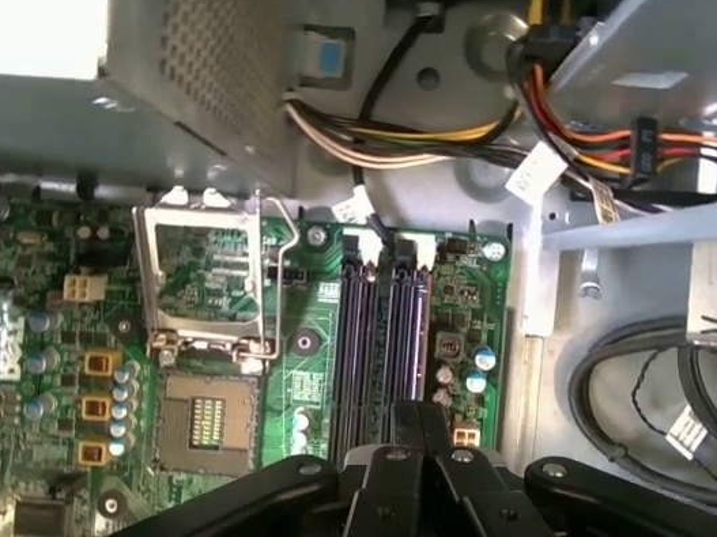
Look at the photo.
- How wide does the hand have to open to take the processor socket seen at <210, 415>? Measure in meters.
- around 0.04m
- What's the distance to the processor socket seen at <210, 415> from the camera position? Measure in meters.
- around 0.22m
